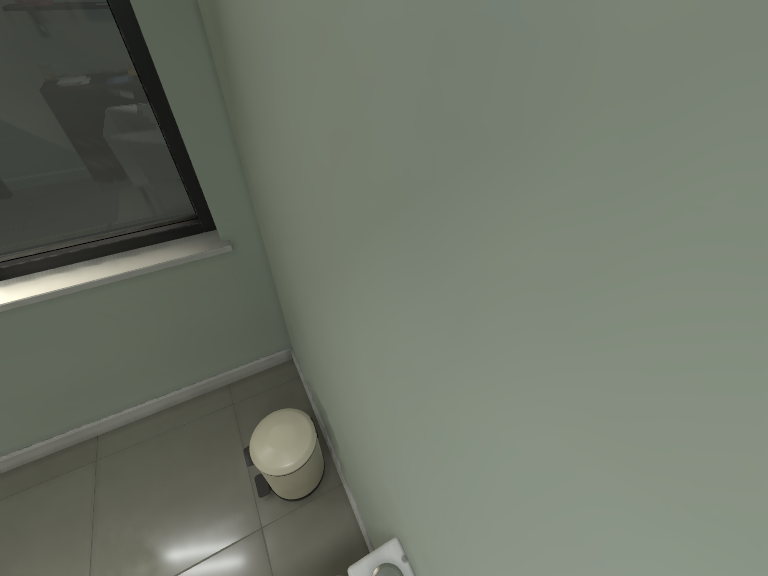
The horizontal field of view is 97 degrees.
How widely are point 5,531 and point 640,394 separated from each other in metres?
2.239

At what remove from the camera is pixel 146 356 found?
4.903 ft

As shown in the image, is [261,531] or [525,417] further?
[261,531]

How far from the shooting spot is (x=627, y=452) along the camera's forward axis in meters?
0.134

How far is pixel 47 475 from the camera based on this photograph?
1.512 m

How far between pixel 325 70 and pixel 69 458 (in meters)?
2.124

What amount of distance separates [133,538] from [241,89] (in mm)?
1711

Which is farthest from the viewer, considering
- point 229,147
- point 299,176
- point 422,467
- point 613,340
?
point 229,147

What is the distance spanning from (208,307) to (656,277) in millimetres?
1620

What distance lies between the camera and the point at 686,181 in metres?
0.090

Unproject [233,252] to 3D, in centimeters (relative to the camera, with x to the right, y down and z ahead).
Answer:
(-60.4, -14.2, 136.9)

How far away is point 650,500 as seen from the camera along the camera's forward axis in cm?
13.1

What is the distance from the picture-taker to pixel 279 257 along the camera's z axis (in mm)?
1044

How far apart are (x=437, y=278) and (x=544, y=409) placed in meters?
0.097

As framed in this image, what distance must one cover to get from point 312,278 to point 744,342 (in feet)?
1.967

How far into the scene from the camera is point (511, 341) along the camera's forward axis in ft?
0.577

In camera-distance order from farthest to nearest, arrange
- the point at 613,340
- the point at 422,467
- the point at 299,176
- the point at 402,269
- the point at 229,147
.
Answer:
1. the point at 229,147
2. the point at 299,176
3. the point at 422,467
4. the point at 402,269
5. the point at 613,340

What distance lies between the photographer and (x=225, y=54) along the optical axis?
2.404 feet

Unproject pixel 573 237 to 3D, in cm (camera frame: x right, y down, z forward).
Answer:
(7.0, -1.9, 12.5)

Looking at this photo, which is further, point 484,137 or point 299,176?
point 299,176

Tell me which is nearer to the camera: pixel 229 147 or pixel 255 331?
pixel 229 147

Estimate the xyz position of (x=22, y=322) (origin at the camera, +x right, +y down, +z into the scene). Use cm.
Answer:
(-123.1, 11.7, 116.2)

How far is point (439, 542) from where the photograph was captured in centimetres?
42.5
